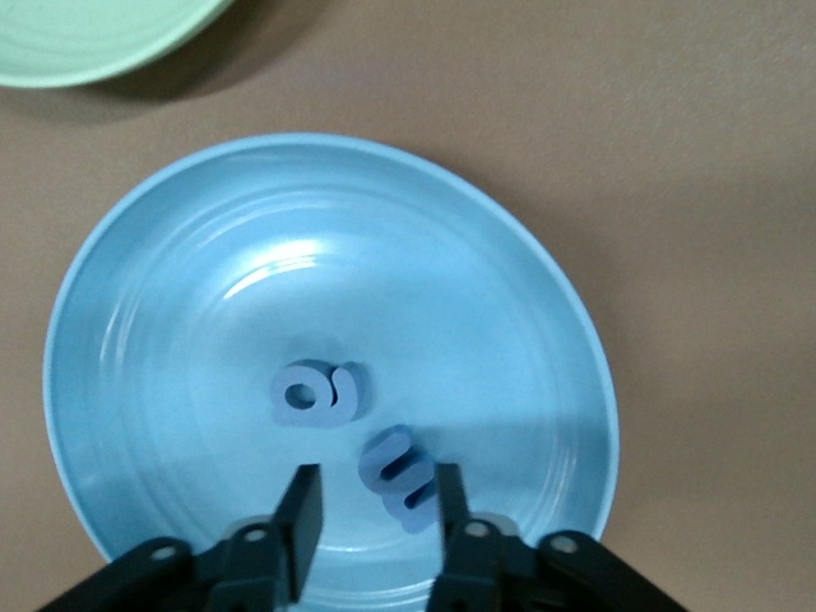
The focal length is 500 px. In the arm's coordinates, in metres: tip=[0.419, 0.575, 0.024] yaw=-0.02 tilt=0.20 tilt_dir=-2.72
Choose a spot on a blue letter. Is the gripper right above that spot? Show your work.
Blue letter: at (398, 478)
Spot straight below the gripper: (391, 456)
Offset right in the picture ≈ 0.002 m
Offset up in the picture ≈ -0.008 m
Picture right, in the arm's axes = (cos(yaw), sin(yaw)) = (cos(-0.02), sin(-0.02)) = (1.000, -0.020)
Picture up, in the arm's axes = (-sin(yaw), cos(yaw)) = (0.020, 1.000)
Move = offset right * picture right + offset up * picture up = 0.002 * (1.000, -0.020) + (-0.008) * (0.020, 1.000) = (0.002, -0.008) m
Goal = tip + move = (0.419, 0.575) + (0.002, -0.008) = (0.421, 0.567) m
Distance to move = sqrt(0.002^2 + (-0.008)^2) = 0.008 m
Lined up (within 0.02 m)? 0.008 < 0.02, so yes
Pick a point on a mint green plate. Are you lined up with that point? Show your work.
Mint green plate: at (89, 31)
Spot straight below the gripper: (391, 456)
Offset right in the picture ≈ -0.104 m
Offset up in the picture ≈ 0.152 m
Picture right, in the arm's axes = (cos(yaw), sin(yaw)) = (cos(-0.02), sin(-0.02)) = (1.000, -0.020)
Picture up, in the arm's axes = (-sin(yaw), cos(yaw)) = (0.020, 1.000)
Move = offset right * picture right + offset up * picture up = -0.104 * (1.000, -0.020) + 0.152 * (0.020, 1.000) = (-0.101, 0.154) m
Goal = tip + move = (0.419, 0.575) + (-0.101, 0.154) = (0.318, 0.729) m
Distance to move = sqrt((-0.101)^2 + 0.154^2) = 0.184 m
Lined up (within 0.02 m)? 0.184 >= 0.02, so no
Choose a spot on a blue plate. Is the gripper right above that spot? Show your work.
Blue plate: at (421, 255)
Spot straight below the gripper: (391, 456)
Offset right in the picture ≈ 0.011 m
Offset up in the picture ≈ 0.074 m
Picture right, in the arm's axes = (cos(yaw), sin(yaw)) = (cos(-0.02), sin(-0.02)) = (1.000, -0.020)
Picture up, in the arm's axes = (-sin(yaw), cos(yaw)) = (0.020, 1.000)
Move = offset right * picture right + offset up * picture up = 0.011 * (1.000, -0.020) + 0.074 * (0.020, 1.000) = (0.012, 0.074) m
Goal = tip + move = (0.419, 0.575) + (0.012, 0.074) = (0.431, 0.649) m
Distance to move = sqrt(0.012^2 + 0.074^2) = 0.075 m
Lined up (within 0.02 m)? 0.075 >= 0.02, so no
